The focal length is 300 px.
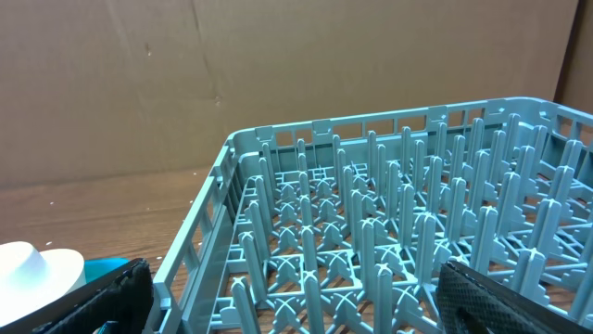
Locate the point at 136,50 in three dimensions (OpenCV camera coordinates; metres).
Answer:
(-0.283, -0.207, 0.537)

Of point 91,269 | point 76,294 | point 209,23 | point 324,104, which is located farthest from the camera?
point 324,104

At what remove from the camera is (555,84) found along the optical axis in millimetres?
571

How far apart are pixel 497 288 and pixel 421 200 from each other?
357 millimetres

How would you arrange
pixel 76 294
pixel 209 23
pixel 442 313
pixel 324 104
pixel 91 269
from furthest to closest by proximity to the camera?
pixel 324 104 > pixel 209 23 > pixel 91 269 > pixel 442 313 > pixel 76 294

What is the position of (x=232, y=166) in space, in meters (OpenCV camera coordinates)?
(-0.089, 0.001, 0.436)

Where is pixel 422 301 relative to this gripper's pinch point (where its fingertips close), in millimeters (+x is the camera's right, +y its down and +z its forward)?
(121, 93, 186)

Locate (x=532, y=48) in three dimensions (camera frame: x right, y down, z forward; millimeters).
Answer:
(435, -214, 543)

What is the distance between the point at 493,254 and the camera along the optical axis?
0.314 m

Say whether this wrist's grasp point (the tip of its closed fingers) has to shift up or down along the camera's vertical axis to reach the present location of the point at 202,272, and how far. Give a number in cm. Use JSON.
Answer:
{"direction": "down", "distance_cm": 6.0}

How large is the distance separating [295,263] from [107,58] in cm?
50.1

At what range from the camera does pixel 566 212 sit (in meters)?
0.340

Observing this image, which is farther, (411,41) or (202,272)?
(411,41)

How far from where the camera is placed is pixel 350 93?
0.576 meters

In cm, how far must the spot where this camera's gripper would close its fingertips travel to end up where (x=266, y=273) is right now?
25.5

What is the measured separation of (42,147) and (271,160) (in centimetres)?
50.5

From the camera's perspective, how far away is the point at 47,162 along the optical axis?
2.093 ft

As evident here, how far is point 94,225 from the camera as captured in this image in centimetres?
48.1

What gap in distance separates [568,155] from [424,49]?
285 millimetres

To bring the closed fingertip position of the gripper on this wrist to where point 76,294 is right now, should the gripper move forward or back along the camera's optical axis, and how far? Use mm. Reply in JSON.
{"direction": "back", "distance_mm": 26}

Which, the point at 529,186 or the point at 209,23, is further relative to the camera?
the point at 209,23

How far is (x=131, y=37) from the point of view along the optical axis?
0.527 meters

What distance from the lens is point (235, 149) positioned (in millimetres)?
475

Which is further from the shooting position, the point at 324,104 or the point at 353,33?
the point at 324,104

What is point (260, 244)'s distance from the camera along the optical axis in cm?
34.6

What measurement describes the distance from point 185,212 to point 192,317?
271 mm

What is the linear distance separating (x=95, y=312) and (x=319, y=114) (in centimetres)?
55.1
